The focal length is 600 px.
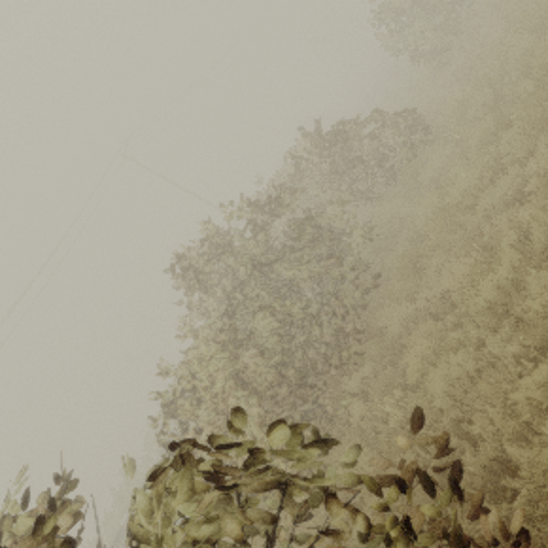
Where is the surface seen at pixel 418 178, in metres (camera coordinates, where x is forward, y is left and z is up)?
(12.21, -2.92, 1.92)

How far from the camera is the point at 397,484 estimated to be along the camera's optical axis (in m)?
2.97

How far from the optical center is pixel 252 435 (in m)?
8.05

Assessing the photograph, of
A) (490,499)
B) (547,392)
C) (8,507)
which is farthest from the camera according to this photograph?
(490,499)

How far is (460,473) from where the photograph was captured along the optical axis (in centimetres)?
361

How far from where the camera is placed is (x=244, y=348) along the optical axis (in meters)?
9.24

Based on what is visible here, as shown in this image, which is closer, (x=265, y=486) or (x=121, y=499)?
(x=265, y=486)

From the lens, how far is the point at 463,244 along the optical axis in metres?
8.25

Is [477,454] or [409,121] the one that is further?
[409,121]

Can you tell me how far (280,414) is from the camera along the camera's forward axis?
8690 millimetres

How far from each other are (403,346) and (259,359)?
2.10 m

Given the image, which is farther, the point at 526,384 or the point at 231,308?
the point at 231,308

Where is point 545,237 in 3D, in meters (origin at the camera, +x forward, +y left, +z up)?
(6.19, -2.77, 0.38)

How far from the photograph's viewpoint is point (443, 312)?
8253 mm

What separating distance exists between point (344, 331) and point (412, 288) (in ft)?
4.43

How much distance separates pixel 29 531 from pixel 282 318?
5.67 metres

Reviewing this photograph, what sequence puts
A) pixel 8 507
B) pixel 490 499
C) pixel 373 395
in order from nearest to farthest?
pixel 8 507 → pixel 490 499 → pixel 373 395

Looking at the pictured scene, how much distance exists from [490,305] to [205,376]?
436 cm

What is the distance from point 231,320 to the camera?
998cm

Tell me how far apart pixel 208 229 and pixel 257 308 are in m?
2.00
